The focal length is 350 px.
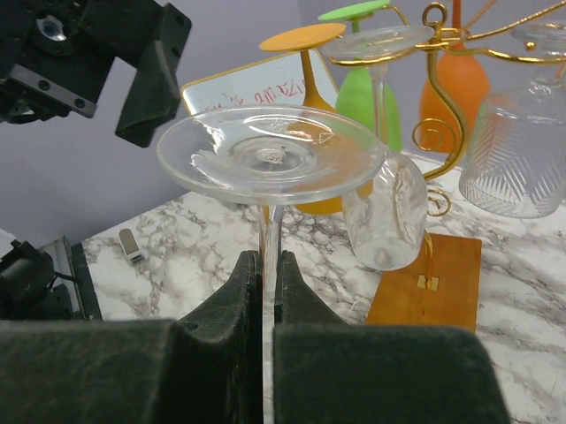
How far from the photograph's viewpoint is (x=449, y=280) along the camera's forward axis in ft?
1.499

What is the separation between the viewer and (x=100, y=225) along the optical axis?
32.02 inches

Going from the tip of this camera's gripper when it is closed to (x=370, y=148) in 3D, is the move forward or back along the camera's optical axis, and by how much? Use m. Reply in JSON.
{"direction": "back", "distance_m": 0.045}

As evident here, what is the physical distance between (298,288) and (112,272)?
2.095 feet

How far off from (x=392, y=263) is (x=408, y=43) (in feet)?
0.547

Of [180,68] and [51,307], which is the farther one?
[180,68]

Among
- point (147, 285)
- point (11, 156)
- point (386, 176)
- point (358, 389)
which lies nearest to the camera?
point (358, 389)

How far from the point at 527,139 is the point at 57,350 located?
0.259 metres

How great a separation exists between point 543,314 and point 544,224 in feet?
0.618

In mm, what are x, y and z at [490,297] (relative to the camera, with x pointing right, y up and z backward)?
(267, -108, -447)

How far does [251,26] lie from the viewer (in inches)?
33.39

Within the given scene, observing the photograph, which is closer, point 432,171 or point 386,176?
point 386,176

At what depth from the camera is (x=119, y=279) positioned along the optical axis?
2.031 ft

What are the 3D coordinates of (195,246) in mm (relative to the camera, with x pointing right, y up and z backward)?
(-171, -61, -659)

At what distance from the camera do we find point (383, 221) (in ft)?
0.880

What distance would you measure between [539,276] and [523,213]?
0.984 feet

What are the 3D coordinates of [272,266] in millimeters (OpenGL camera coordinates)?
(-5, -18, -122)

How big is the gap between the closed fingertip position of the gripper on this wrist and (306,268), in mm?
413

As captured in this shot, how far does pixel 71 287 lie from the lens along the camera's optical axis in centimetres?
61.8

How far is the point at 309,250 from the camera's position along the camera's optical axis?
0.591 metres

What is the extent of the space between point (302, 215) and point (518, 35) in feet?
1.630

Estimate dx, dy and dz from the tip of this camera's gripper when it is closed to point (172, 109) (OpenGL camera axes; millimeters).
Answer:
(-52, 73, -26)

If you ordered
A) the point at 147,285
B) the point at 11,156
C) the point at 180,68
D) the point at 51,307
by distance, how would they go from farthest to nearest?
the point at 180,68 > the point at 11,156 > the point at 147,285 > the point at 51,307

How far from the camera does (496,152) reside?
0.230 metres

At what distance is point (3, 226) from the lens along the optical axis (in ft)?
2.323

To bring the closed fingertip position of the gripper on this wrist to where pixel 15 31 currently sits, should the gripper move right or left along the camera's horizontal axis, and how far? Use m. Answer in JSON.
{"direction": "left", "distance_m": 0.144}

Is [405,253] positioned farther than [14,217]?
No
